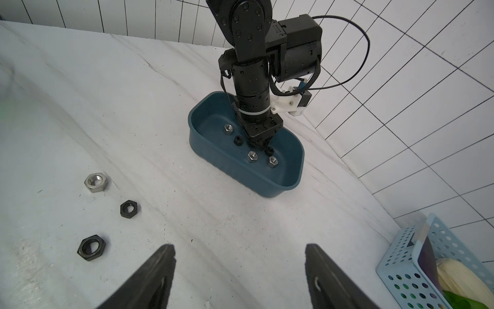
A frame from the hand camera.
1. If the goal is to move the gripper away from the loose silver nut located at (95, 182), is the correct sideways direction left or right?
right
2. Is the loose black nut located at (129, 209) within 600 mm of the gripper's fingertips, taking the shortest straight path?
yep
